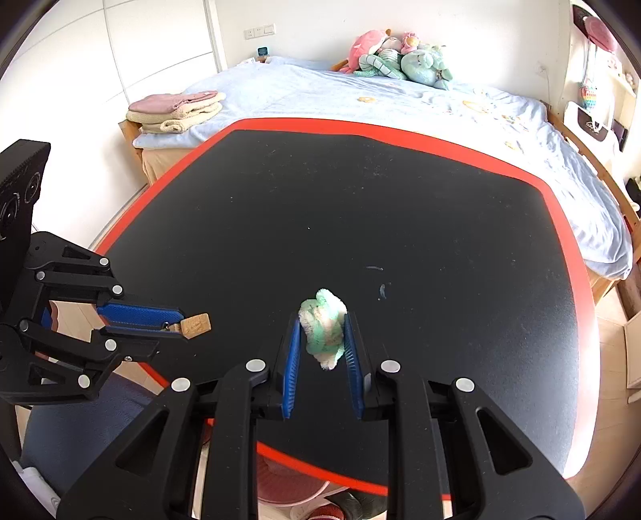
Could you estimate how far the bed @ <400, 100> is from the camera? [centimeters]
roughly 72.5 centimeters
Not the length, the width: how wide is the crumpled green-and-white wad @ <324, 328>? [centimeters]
roughly 1.8 centimeters
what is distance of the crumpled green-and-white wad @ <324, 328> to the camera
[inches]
roughly 4.3 inches
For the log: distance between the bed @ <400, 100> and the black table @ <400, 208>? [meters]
roughly 0.711 meters
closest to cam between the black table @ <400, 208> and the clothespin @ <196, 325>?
the clothespin
